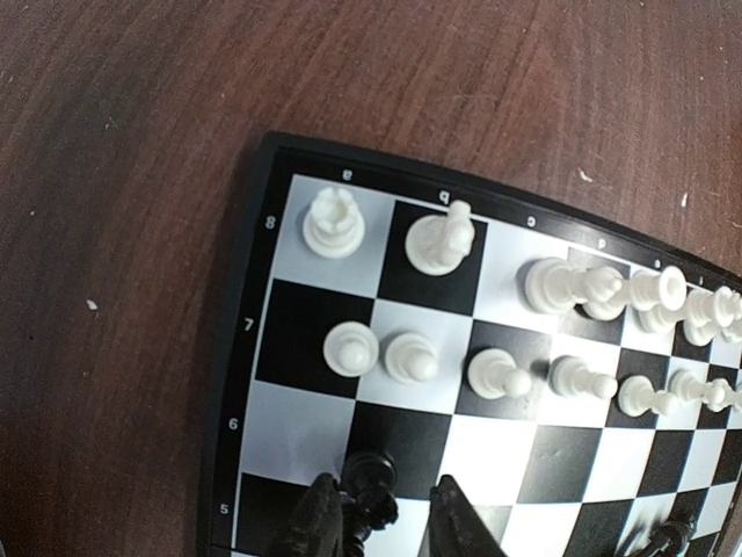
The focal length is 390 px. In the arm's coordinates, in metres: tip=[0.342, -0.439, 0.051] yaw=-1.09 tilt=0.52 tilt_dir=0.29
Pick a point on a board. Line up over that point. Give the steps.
Board: pixel (583, 475)
Going straight down, the gripper lands at: (386, 492)
Offset right in the picture ≈ 0.079 m
Offset up in the picture ≈ -0.014 m (as if seen from straight overhead; perspective puts the point's pixel above the landing spot)
Picture right, in the arm's axes = (cos(yaw), sin(yaw)) = (cos(-1.09), sin(-1.09)) = (0.462, -0.887)
Picture up, in the arm's axes = (-sin(yaw), cos(yaw)) = (0.887, 0.462)
Move = offset right * picture right + offset up * picture up = 0.079 * (0.462, -0.887) + (-0.014) * (0.887, 0.462) = (0.024, -0.077) m
New position = tip + move = (0.342, -0.439) + (0.024, -0.077) = (0.366, -0.516) m
Length of the move = sqrt(0.024^2 + (-0.077)^2) = 0.081 m
Lined up to begin with (within 0.02 m)? 0.081 >= 0.02, so no
